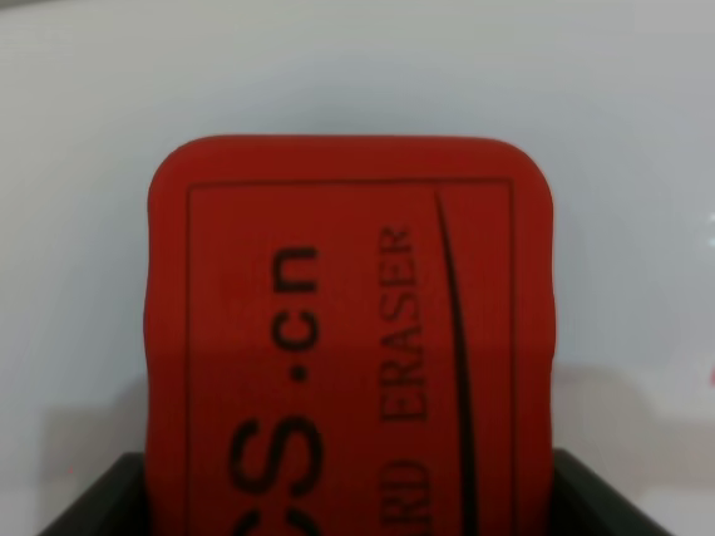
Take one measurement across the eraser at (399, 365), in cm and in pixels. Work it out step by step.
Real size ≈ 4.9 cm
Opposite edges: (147, 365), (551, 365)
Apparent size = 551 - 147 = 404 px
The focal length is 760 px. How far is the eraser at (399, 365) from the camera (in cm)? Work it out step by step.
Distance from the camera = focal length * real size / apparent size = 760 * 4.9 / 404 = 9.2 cm
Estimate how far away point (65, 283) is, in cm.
12.6
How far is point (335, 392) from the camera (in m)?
0.092
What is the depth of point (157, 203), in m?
0.092
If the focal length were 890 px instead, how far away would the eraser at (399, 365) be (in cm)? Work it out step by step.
Distance from the camera = focal length * real size / apparent size = 890 * 4.9 / 404 = 10.8 cm
